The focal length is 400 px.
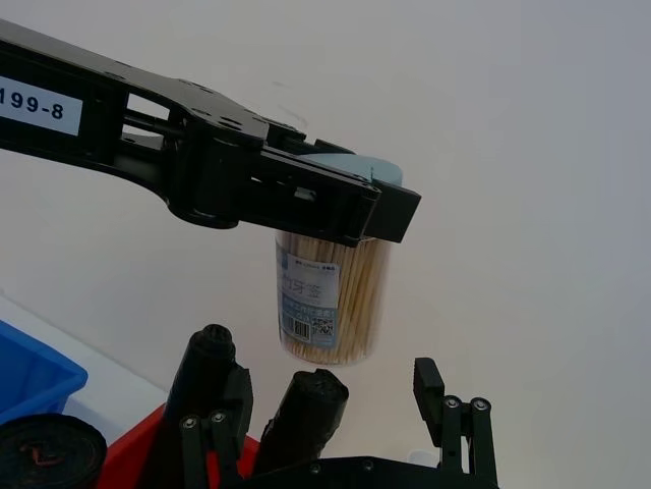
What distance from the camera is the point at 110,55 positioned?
0.46 m

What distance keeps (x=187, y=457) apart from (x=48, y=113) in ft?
0.33

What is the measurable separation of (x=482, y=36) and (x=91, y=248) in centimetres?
48.4

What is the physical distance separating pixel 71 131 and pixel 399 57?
345 mm

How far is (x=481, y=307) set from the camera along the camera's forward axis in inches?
15.39

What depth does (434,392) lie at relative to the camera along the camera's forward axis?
0.13 metres

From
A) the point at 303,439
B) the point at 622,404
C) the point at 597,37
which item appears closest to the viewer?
the point at 303,439

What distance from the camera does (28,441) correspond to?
159 mm

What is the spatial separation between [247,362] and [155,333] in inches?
4.68

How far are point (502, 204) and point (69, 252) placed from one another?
0.49 meters

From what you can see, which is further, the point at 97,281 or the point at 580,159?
the point at 97,281

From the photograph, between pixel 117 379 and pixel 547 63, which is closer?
pixel 547 63

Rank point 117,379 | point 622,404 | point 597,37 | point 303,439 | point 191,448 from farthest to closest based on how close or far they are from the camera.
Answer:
point 117,379 → point 622,404 → point 597,37 → point 303,439 → point 191,448

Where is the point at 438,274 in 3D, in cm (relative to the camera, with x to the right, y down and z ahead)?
(11.5, 2.9, 39.7)

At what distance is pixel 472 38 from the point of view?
1.215 ft

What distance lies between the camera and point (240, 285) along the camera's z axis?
1.454 ft

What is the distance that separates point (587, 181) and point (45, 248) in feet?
1.98

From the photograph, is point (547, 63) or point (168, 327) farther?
point (168, 327)

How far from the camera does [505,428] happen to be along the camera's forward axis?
0.40m

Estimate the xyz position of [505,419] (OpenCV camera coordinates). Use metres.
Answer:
(0.181, 0.173, 0.396)

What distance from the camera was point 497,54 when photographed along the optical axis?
36.6cm

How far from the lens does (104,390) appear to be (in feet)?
1.42

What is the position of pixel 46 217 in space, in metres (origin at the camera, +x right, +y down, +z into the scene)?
(-0.341, -0.034, 0.490)
